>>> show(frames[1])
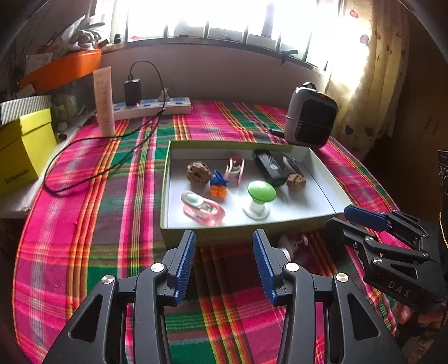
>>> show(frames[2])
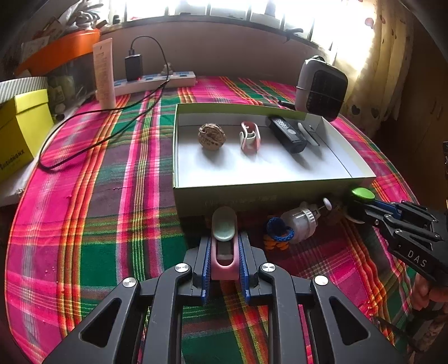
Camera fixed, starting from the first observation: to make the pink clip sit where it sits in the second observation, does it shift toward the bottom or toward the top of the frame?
Toward the top
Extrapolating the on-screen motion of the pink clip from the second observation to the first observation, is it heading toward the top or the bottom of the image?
The bottom
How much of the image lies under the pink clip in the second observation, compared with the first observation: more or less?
More
